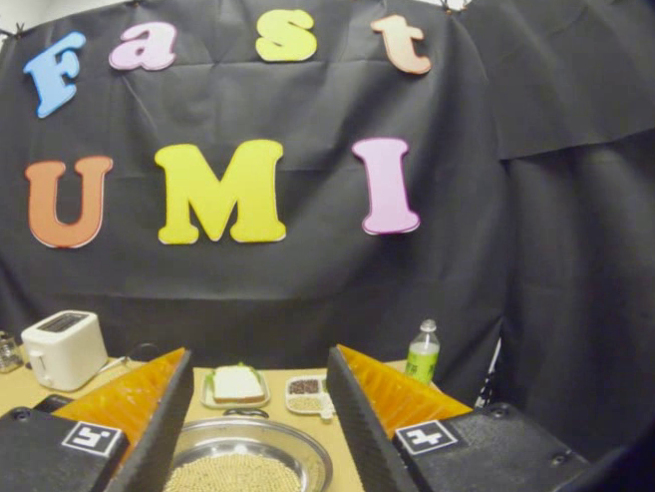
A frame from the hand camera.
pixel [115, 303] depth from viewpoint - 750 millimetres.
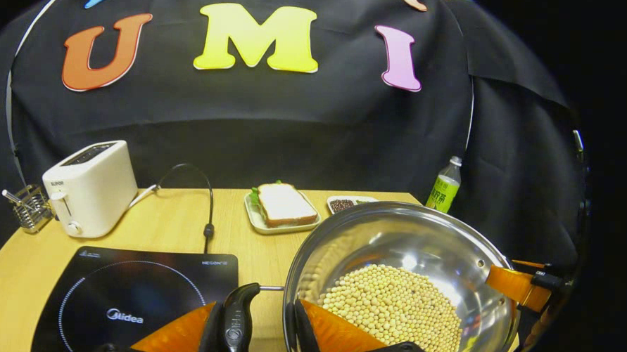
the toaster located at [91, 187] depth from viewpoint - 237 millimetres.
